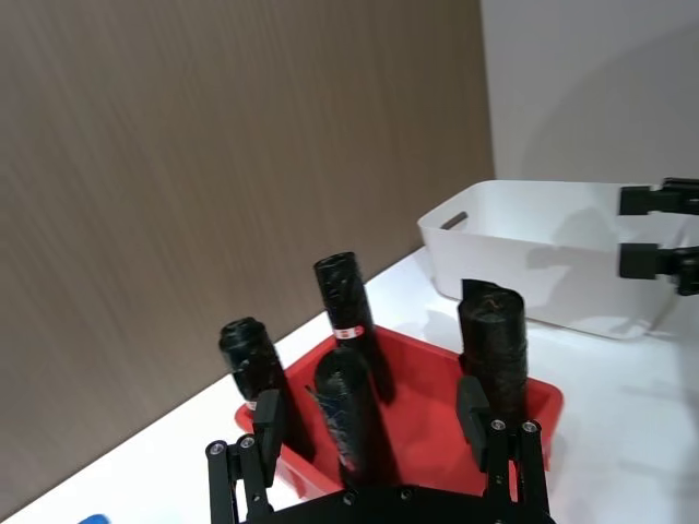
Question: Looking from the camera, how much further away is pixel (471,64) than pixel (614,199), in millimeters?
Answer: It's 242 millimeters farther away.

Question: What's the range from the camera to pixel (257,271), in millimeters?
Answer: Somewhere near 591 millimeters.

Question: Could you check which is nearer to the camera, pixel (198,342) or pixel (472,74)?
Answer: I'd say pixel (198,342).

